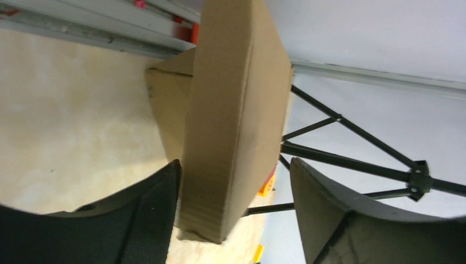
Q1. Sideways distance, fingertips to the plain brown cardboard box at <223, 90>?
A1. 0.6 centimeters to the left

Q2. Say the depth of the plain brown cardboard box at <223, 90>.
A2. ~11.8 centimeters

